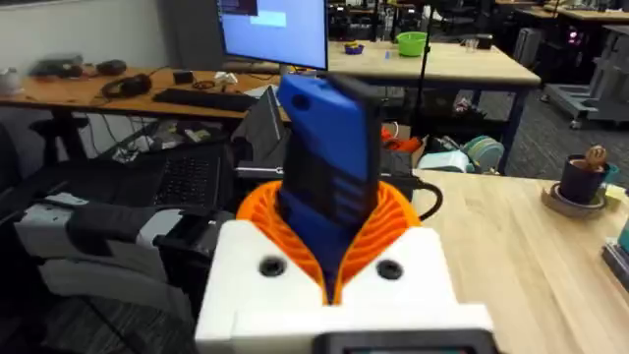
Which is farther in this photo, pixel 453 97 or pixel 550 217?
pixel 453 97

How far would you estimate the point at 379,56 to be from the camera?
2394 mm

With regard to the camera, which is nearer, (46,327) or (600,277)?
(600,277)

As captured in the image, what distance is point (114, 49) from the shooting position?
7.735 feet

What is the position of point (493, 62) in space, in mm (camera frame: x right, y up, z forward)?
(1160, 725, 2381)

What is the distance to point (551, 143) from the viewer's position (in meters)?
3.29

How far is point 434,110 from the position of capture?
253.1 centimetres

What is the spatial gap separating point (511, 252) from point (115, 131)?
2513 mm

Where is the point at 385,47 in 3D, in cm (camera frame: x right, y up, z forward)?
(49.0, 91.1, 263.7)

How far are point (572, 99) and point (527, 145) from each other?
1.11m

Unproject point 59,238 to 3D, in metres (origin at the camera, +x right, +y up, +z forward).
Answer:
(-0.278, -0.072, 0.384)

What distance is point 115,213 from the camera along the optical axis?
15.31 inches

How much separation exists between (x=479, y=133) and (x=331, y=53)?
1.10 m

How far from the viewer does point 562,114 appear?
3.94m

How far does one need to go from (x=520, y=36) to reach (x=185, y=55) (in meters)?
4.35

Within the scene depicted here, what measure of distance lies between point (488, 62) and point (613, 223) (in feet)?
6.26

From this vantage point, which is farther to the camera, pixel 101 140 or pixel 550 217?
pixel 101 140

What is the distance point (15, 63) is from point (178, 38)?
138.5 cm

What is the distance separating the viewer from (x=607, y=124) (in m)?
3.70

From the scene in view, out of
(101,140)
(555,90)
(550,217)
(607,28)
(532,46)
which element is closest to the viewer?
(550,217)

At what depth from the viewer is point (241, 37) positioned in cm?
168.0

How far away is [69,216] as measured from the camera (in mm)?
386

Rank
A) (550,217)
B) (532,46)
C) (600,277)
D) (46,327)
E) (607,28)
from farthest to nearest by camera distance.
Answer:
(532,46) > (607,28) > (46,327) > (550,217) > (600,277)
